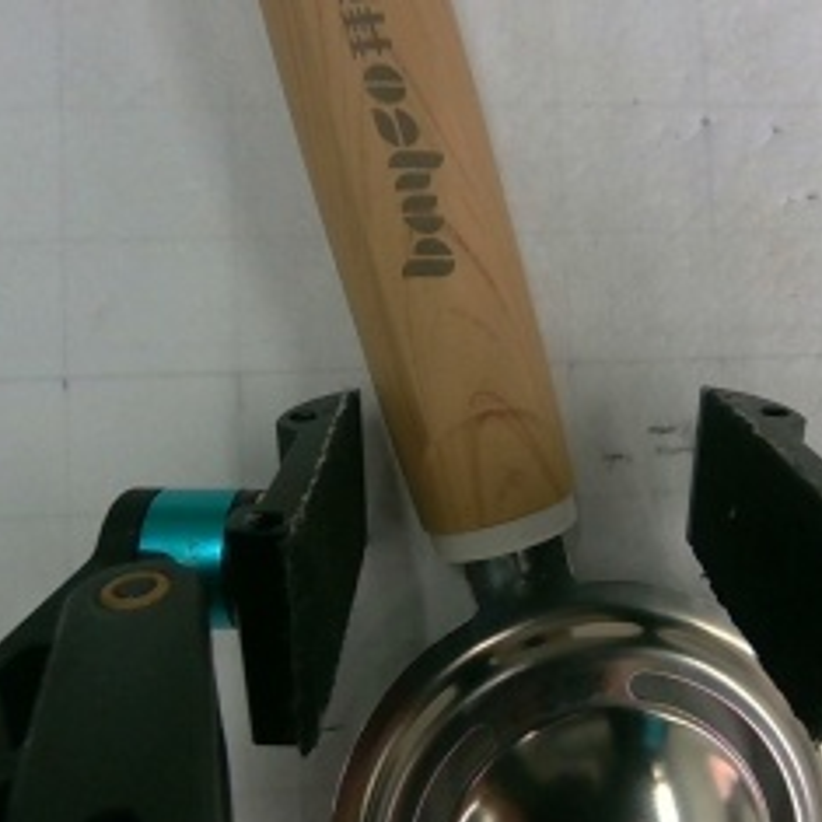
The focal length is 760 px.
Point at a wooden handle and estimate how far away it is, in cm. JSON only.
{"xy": [372, 57], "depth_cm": 9.0}
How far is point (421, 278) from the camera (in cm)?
9.2
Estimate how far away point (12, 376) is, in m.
0.109
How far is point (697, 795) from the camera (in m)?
0.103
